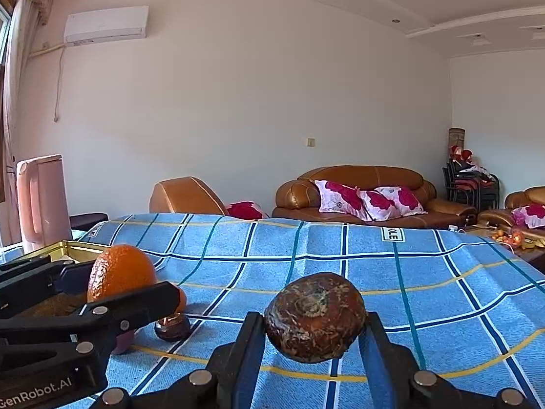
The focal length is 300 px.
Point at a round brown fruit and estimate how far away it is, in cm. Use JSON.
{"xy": [315, 317], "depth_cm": 10.6}
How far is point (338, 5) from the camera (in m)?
2.654
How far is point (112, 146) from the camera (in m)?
2.085
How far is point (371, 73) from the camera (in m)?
3.169
